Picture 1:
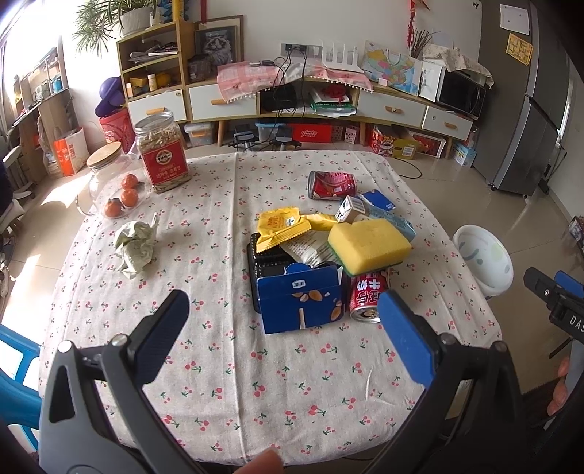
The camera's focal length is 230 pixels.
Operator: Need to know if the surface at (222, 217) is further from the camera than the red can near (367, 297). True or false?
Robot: True
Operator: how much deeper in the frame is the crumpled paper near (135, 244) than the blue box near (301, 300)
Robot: ~6.7 cm
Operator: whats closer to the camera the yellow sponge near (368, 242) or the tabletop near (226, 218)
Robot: The yellow sponge
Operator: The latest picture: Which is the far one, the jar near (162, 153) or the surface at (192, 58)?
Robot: The surface at (192, 58)
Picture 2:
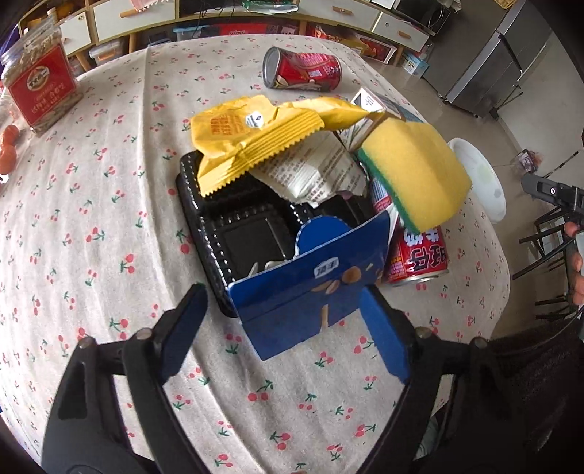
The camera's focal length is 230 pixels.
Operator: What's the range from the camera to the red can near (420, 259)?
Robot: ~12.3 cm
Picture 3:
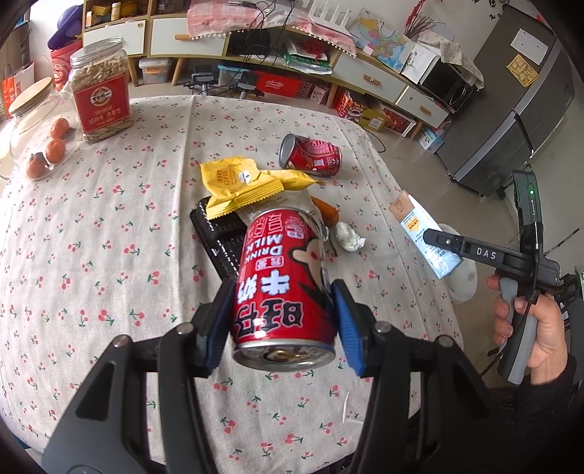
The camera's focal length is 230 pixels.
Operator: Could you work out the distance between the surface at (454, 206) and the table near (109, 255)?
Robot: ~165.6 cm
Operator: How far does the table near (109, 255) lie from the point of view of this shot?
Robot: ~18.0 cm
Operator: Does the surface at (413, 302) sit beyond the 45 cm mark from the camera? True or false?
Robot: False
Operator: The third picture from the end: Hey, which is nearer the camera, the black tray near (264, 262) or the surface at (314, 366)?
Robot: The surface at (314, 366)
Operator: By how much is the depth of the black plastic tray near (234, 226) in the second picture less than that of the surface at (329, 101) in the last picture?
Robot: 102.4 cm
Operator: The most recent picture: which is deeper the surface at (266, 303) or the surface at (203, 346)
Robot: The surface at (266, 303)
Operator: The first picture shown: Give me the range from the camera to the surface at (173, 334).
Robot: ~8.6 cm
